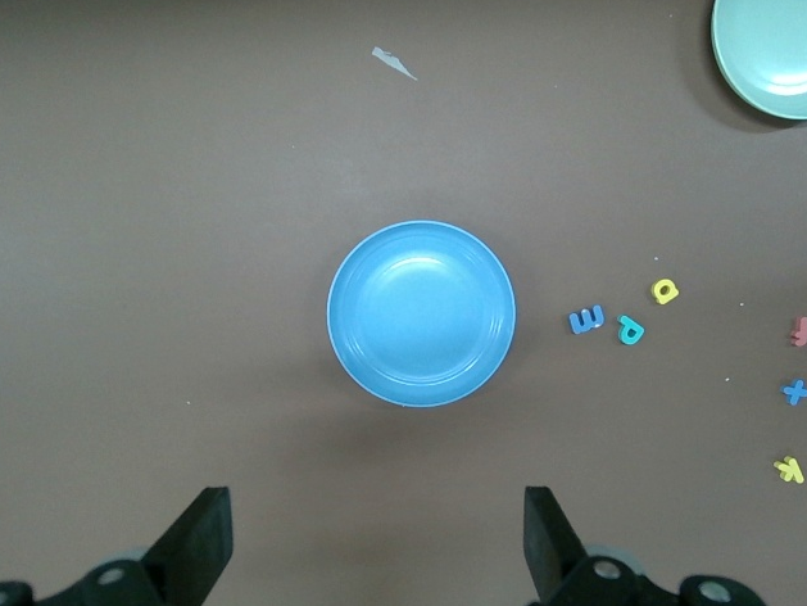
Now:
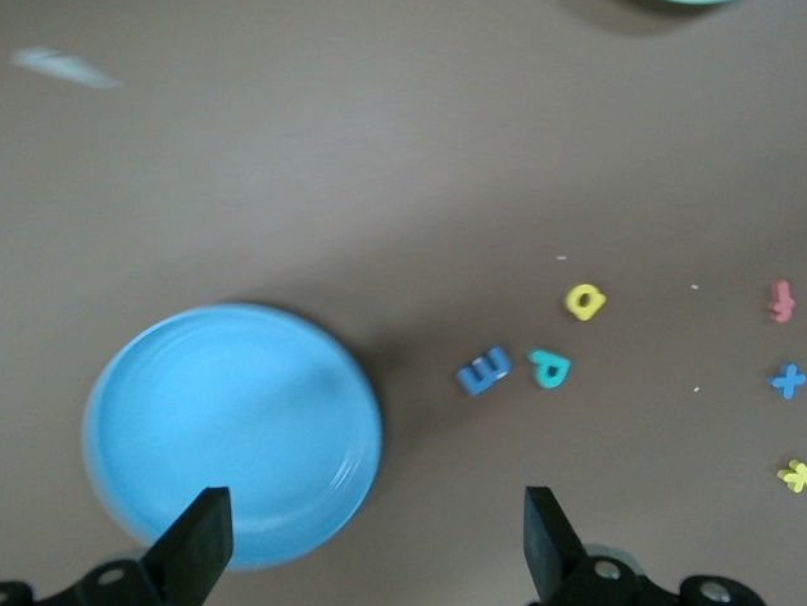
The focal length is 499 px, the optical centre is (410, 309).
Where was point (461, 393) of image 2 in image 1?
[567, 330]
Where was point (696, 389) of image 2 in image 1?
[727, 379]
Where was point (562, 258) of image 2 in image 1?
[657, 259]
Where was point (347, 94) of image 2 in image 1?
[550, 119]
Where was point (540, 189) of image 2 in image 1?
[654, 209]
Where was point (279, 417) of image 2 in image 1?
[446, 309]
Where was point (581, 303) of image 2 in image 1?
[662, 292]
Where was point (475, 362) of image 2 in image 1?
[582, 311]
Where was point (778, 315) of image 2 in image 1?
[797, 340]
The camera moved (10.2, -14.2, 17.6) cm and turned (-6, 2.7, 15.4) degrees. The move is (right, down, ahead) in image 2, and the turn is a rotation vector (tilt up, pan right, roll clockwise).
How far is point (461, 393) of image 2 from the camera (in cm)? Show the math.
In image 1: (567, 330)
Lens distortion: small
Corrected for the turn = (567, 330) rotated by (6, -2.7, -15.4) degrees = (536, 239)
Shift in y = 239 - 393 = -154 px
Pixels from centre = 239 - 309 = -70 px
Depth = (focal length × move down - pixels from centre × move ahead) / shift = (499 × (-14.2) - (-70) × 17.6) / (-154) = (-7085.8 - (-1232)) / (-154) = -5853.8 / (-154) = 38.0 cm
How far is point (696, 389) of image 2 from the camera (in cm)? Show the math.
In image 1: (727, 379)
Lens distortion: small
Corrected for the turn = (727, 379) rotated by (6, -2.7, -15.4) degrees = (695, 245)
Shift in y = 245 - 389 = -144 px
Pixels from centre = 245 - 309 = -64 px
Depth = (focal length × move down - pixels from centre × move ahead) / shift = (499 × (-14.2) - (-64) × 17.6) / (-144) = (-7085.8 - (-1126.4)) / (-144) = -5959.4 / (-144) = 41.4 cm
